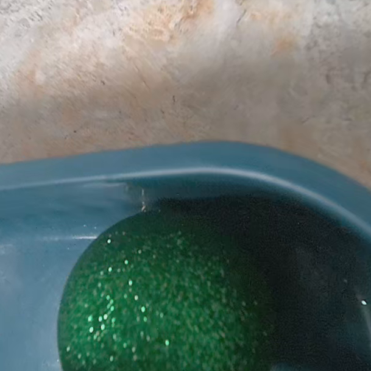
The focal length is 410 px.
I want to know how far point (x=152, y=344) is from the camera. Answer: 9.9 cm.
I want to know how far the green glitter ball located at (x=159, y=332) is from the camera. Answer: 9.9 cm.
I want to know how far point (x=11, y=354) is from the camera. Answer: 17.3 cm.
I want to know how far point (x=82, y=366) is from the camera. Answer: 10.5 cm.
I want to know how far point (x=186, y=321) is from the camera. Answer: 9.9 cm.
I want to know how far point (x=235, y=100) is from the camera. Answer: 14.2 cm.
